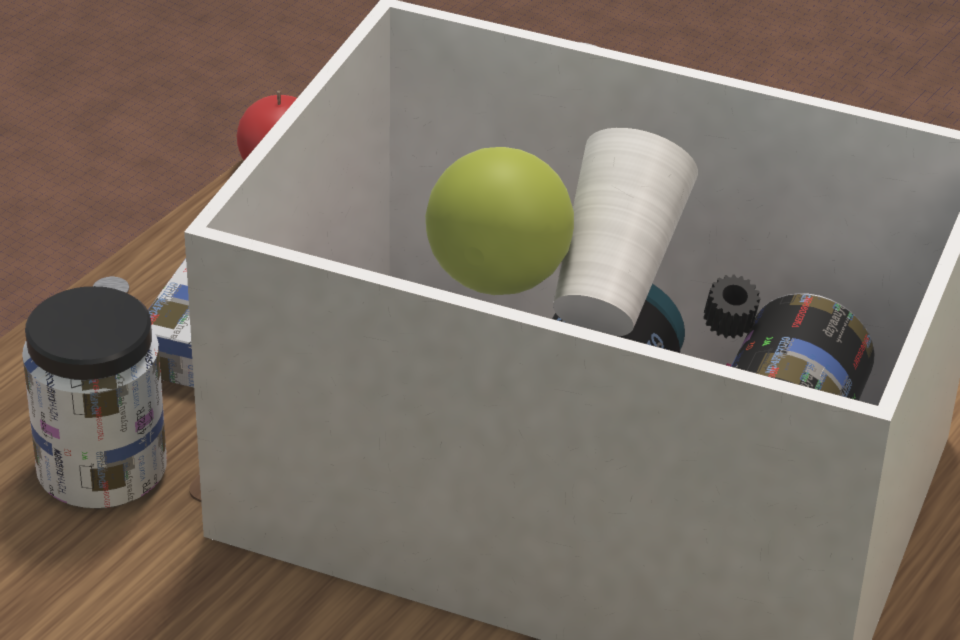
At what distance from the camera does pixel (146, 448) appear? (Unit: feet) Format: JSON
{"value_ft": 4.6}
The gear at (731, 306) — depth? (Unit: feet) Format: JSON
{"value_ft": 4.5}
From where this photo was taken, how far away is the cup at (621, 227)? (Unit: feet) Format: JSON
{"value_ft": 4.3}
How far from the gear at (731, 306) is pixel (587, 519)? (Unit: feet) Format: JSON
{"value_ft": 0.6}
